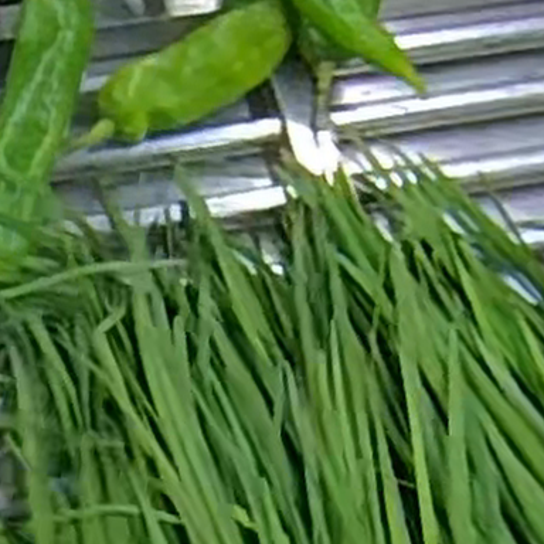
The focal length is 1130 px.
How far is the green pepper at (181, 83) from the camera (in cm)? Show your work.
Edge pixels: (69, 147), (292, 24)
Physical size: about 13.2 cm
Size in the image = sqrt((292 - 69)^2 + (147 - 24)^2) = 255 px
Depth = focal length * physical size / size in the image = 1130 * 13.2 / 255 = 58.5 cm
